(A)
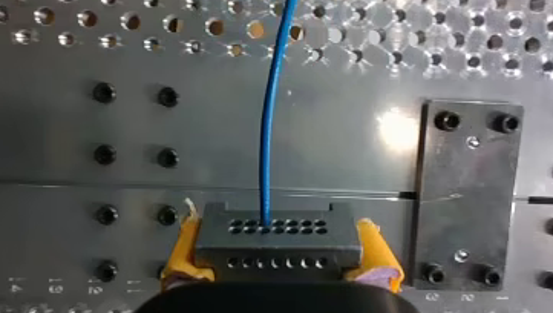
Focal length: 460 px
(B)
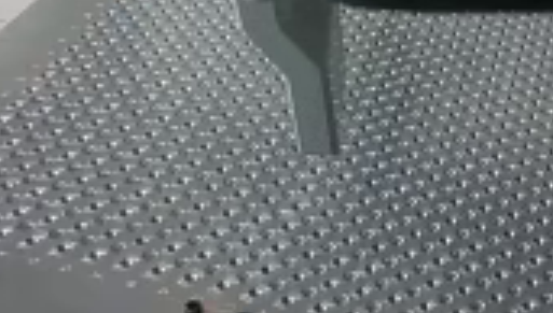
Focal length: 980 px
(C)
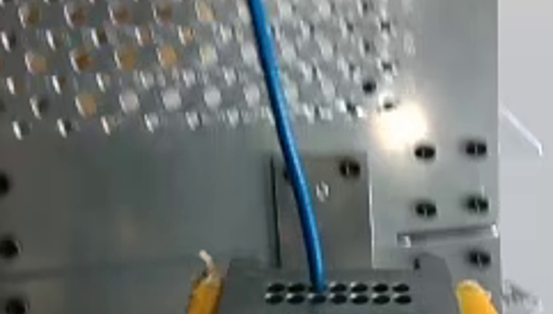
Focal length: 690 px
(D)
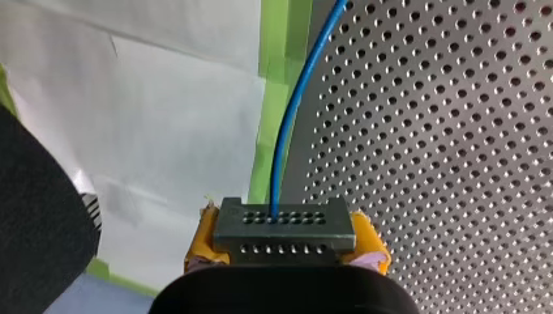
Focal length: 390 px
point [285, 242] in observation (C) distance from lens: 355 mm
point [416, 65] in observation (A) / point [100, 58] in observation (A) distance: 156 mm
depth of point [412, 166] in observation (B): 690 mm
